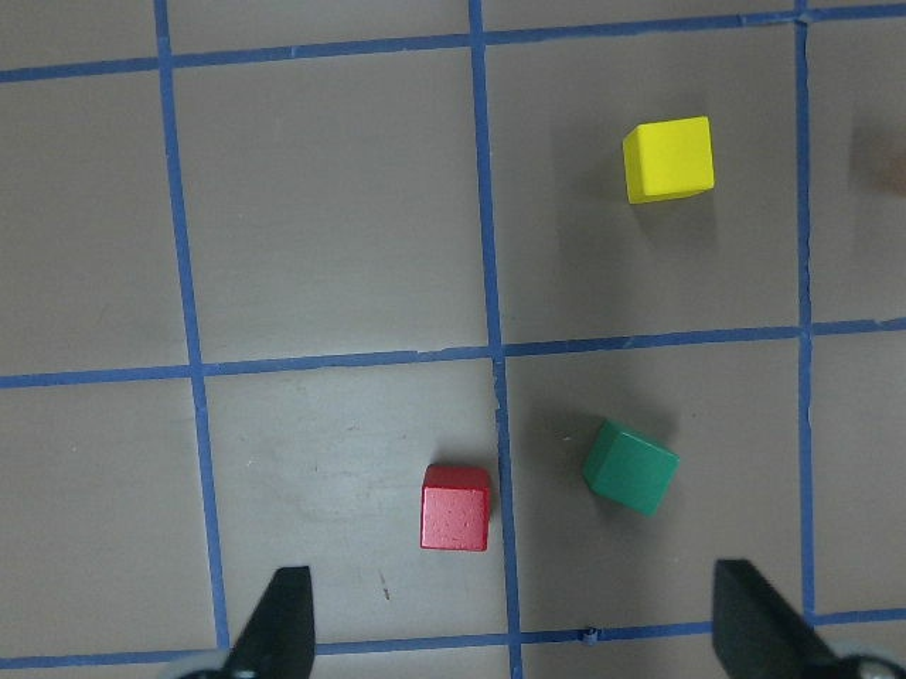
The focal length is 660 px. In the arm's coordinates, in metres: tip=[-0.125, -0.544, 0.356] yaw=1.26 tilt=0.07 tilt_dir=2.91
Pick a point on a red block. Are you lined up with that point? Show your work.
Red block: at (455, 491)
Going straight down, the gripper lands at: (479, 395)
Offset right in the image ≈ -0.020 m
Offset up in the image ≈ -0.063 m
Image right, in the arm's axes = (cos(yaw), sin(yaw)) = (cos(1.26), sin(1.26)) = (0.306, 0.952)
Image up, in the arm's axes = (-sin(yaw), cos(yaw)) = (-0.952, 0.306)
Move = offset right × image right + offset up × image up = -0.020 × (0.306, 0.952) + (-0.063) × (-0.952, 0.306) = (0.054, -0.038) m
Goal = tip + move = (-0.125, -0.544) + (0.054, -0.038) = (-0.071, -0.582) m
Distance to move = √(0.054² + (-0.038)²) = 0.066 m
Lined up (within 0.02 m)? 0.066 ≥ 0.02, so no
